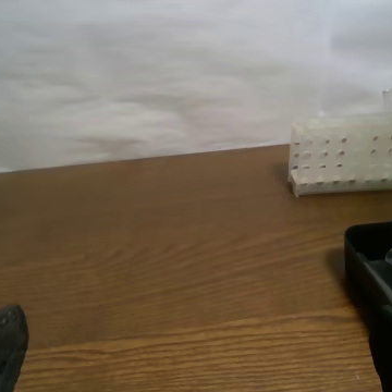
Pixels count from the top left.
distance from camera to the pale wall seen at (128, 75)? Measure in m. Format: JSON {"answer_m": 0.566}
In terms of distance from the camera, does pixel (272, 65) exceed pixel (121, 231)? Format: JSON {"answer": true}
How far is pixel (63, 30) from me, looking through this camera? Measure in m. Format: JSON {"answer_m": 0.523}
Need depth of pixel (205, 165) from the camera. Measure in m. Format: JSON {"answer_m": 0.596}
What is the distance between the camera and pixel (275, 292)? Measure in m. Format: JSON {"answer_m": 0.337}
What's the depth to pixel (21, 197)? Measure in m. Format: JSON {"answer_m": 0.539}
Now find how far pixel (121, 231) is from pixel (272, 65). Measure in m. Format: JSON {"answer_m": 0.367}
